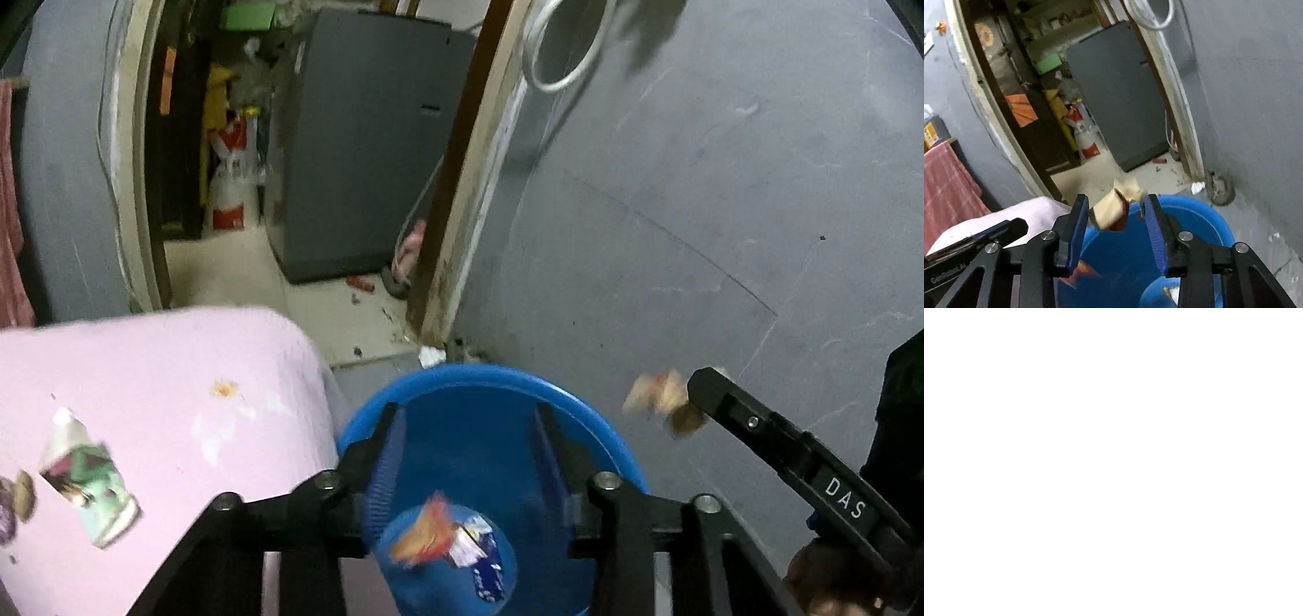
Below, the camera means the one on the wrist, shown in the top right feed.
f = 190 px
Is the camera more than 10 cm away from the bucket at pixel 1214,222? yes
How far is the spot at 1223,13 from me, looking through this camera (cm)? 33.9 cm
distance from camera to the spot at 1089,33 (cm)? 163.6 cm
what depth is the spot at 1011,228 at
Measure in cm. 14.2 cm
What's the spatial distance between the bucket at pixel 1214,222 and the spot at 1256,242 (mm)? 525 mm
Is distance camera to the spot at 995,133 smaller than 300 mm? no
